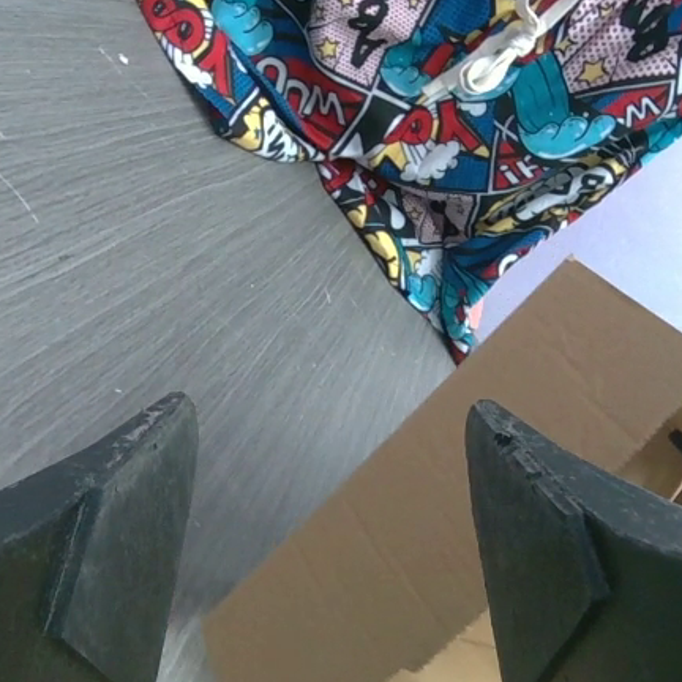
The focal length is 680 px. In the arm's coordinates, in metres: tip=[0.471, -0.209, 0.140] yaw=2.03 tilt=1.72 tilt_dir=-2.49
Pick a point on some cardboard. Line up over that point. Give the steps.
Cardboard: at (351, 621)
Spot straight below the gripper: (4, 603)
Error right in the picture ~ 0.078 m
Error up in the picture ~ 0.006 m (measured parallel to the ground, though from here the point appears below the landing spot)
Picture right, in the arm's axes = (cos(yaw), sin(yaw)) = (cos(2.03), sin(2.03)) = (-0.443, 0.896)
Picture up, in the arm's axes = (-sin(yaw), cos(yaw)) = (-0.896, -0.443)
Move = error right * picture right + error up * picture up = 0.078 * (-0.443, 0.896) + 0.006 * (-0.896, -0.443) = (-0.040, 0.067) m
New position = tip + move = (0.471, -0.209) + (-0.040, 0.067) = (0.431, -0.142) m
Length of the move = sqrt((-0.040)**2 + 0.067**2) = 0.078 m
Lined up already (within 0.02 m)? 0.078 >= 0.02, so no
